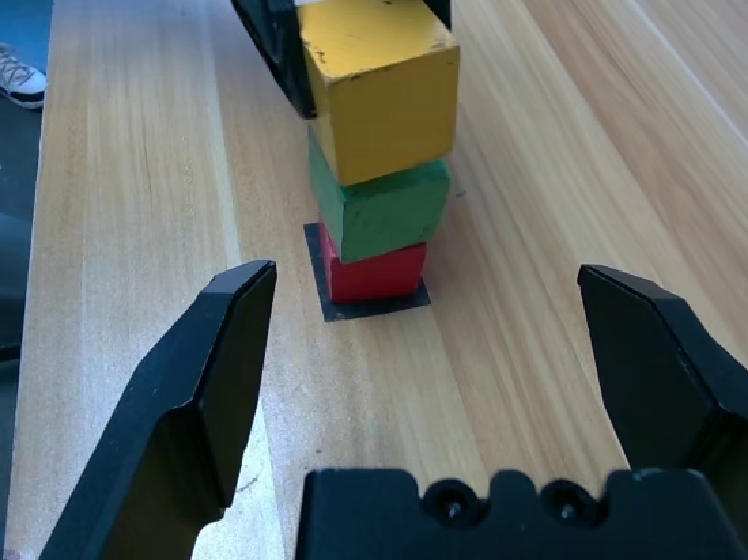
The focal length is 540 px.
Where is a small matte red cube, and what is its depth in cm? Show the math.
Location: (388, 275)
Opposite edges: (324, 262), (423, 262)
Apparent size = 423 - 324 = 99 px
Actual size ≈ 4.1 cm
Distance from the camera = focal length · actual size / apparent size = 540 · 4.1 / 99 = 22.4 cm
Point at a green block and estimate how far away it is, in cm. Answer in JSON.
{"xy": [388, 214], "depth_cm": 18.8}
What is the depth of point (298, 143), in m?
0.290
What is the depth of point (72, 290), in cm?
23.3
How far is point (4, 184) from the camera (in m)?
1.093
